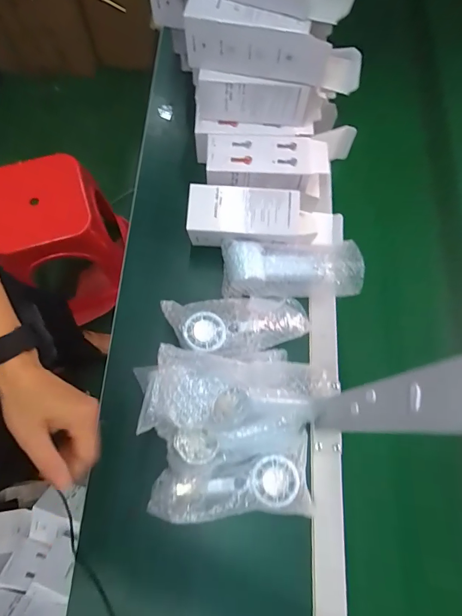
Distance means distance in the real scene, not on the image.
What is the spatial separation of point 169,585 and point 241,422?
0.262 metres

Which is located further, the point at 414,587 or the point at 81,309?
the point at 81,309

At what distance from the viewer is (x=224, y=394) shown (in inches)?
16.73

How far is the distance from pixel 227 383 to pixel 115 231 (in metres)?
1.031

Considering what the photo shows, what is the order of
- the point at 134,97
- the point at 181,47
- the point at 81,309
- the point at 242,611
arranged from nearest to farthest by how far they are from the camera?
the point at 242,611 → the point at 181,47 → the point at 81,309 → the point at 134,97

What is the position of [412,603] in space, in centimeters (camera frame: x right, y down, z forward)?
(24.3, 39.6, 49.0)

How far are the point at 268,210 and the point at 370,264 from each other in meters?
0.894

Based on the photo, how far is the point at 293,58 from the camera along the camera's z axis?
19.27 inches

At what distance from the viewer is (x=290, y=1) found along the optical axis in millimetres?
451

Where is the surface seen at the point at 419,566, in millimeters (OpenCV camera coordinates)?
(267, 366, 518)

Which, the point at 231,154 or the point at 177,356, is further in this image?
the point at 231,154

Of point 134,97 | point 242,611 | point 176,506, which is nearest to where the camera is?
point 176,506

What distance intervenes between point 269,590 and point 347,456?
0.233 metres

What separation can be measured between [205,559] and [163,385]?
0.920 feet

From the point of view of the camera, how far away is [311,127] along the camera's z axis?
59.6 centimetres

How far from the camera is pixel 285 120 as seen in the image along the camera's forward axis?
22.87 inches

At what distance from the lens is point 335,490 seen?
19.41 inches

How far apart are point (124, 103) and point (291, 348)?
5.110 ft

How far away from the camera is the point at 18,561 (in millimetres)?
617

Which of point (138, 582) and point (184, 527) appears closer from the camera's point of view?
point (138, 582)

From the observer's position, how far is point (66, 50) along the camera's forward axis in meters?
1.496

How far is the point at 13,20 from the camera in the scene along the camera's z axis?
1362 mm

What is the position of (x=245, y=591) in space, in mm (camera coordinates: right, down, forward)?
(20, 380, 491)
